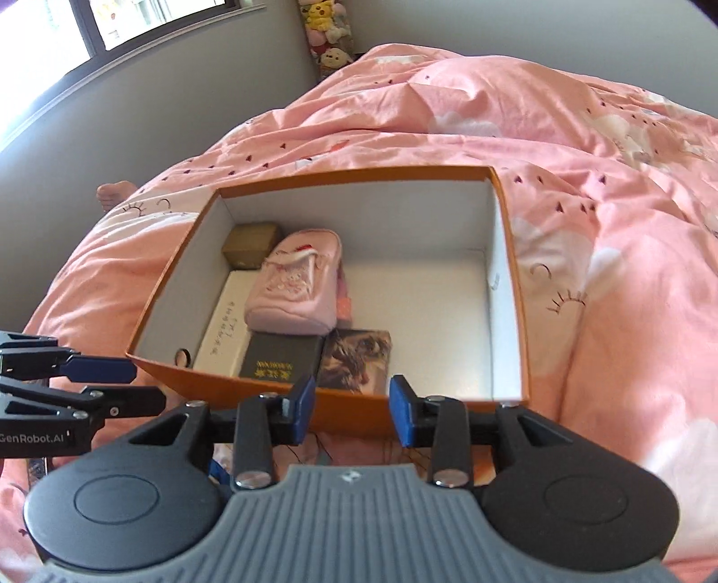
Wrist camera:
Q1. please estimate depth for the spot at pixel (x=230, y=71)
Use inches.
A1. about 52 inches

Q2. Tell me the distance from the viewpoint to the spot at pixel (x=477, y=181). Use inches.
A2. about 11 inches

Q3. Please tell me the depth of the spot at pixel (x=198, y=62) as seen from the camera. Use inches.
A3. about 45 inches

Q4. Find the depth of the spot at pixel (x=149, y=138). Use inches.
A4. about 44 inches

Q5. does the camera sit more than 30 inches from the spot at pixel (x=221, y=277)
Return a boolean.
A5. false

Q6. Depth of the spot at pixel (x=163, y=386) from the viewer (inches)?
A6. about 12 inches

